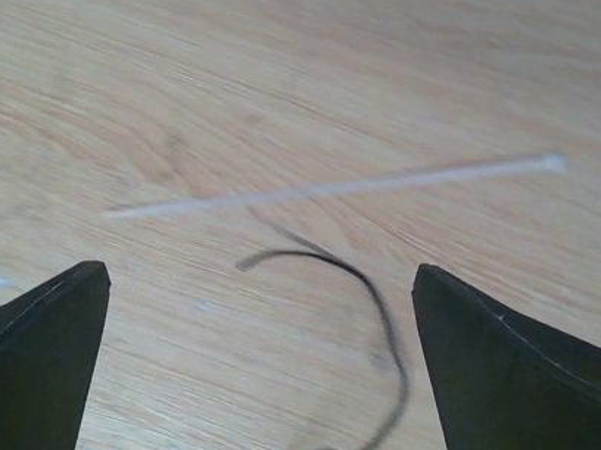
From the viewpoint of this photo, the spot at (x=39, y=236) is 315 millimetres away.
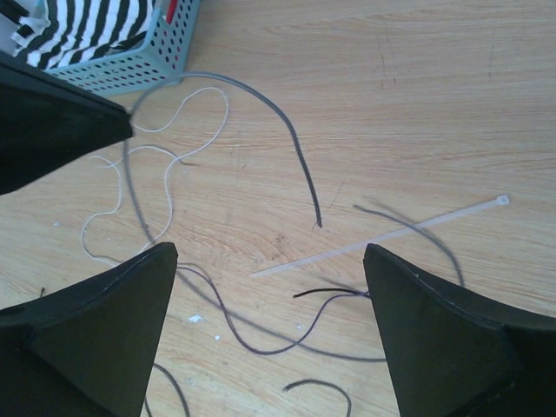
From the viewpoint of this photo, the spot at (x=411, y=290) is 102 millimetres away.
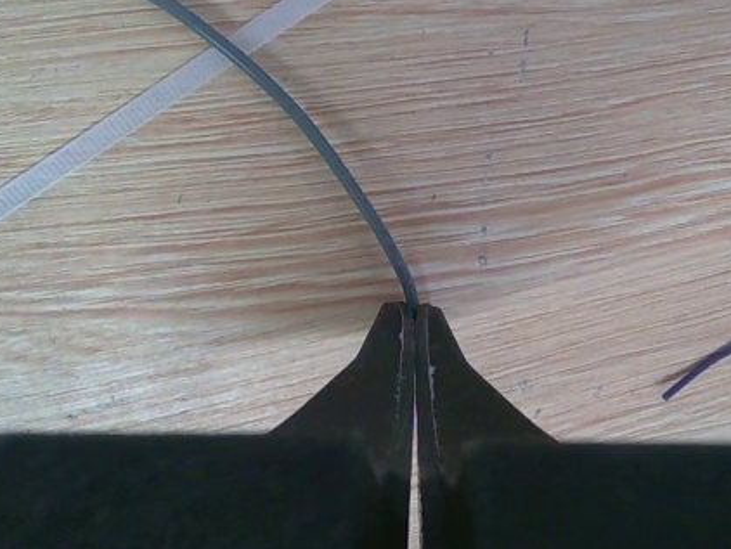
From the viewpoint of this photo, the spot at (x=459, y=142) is 141 millimetres away.
